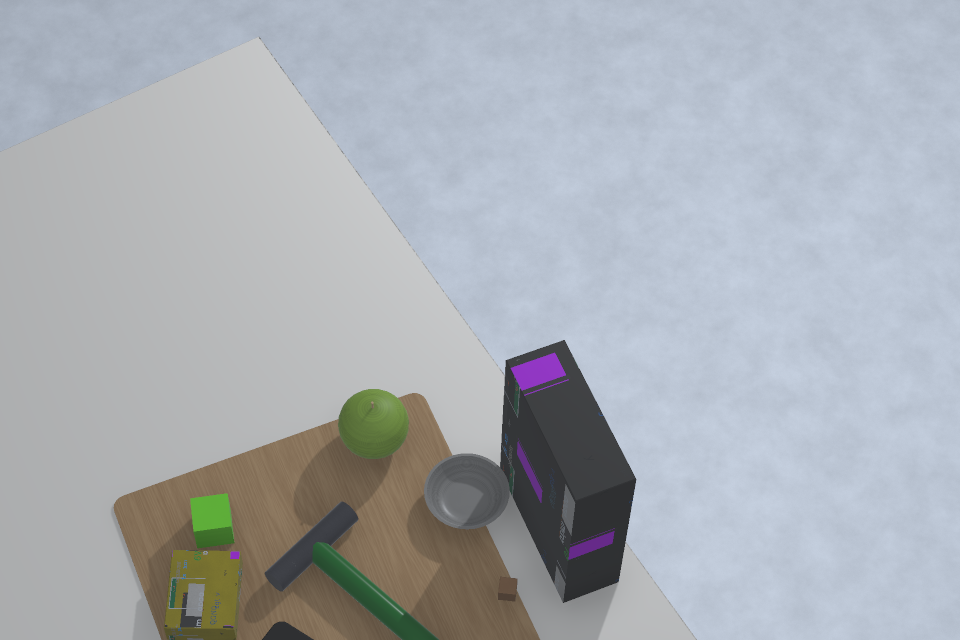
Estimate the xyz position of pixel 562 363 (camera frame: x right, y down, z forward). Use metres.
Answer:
(0.080, 0.042, 1.956)

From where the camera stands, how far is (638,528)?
3.102m

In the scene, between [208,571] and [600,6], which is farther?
[600,6]

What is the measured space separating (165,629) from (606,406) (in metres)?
1.324

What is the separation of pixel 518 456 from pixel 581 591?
15.4cm

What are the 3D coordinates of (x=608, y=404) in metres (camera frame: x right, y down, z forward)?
(0.205, 0.135, 3.220)

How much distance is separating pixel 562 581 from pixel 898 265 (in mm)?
1519

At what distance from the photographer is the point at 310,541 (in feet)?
6.776

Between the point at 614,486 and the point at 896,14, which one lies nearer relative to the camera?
the point at 614,486

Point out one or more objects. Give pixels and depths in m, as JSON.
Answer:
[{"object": "block", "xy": [507, 589], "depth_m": 2.049}, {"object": "bowl", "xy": [466, 491], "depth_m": 2.125}]

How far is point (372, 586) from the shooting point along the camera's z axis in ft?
6.699

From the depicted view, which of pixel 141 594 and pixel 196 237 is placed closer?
pixel 141 594

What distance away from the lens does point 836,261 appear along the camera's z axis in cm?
337.8

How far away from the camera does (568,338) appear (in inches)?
129.38

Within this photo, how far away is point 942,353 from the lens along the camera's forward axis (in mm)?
3283

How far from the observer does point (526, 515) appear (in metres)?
2.093

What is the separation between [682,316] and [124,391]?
1335 mm

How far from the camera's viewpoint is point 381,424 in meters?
2.097
